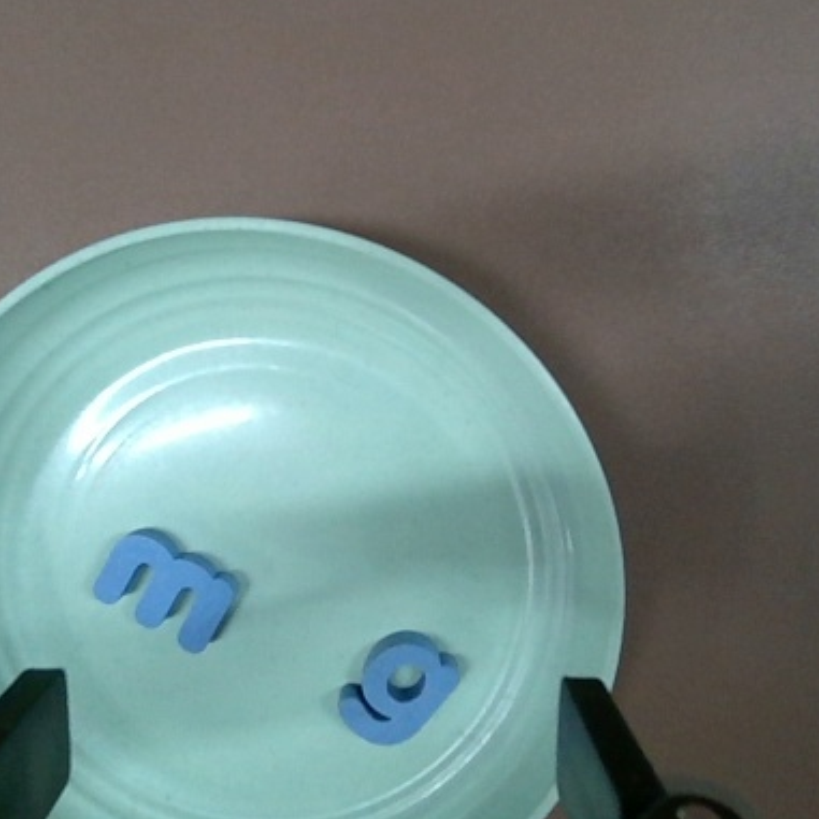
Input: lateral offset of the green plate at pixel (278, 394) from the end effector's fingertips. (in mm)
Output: Left by 15 mm
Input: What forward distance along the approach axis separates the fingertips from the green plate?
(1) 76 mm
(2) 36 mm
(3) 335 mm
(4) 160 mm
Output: 1
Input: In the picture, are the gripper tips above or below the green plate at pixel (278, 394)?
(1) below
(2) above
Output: 1
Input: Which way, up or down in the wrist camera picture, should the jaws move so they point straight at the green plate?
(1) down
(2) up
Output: 2
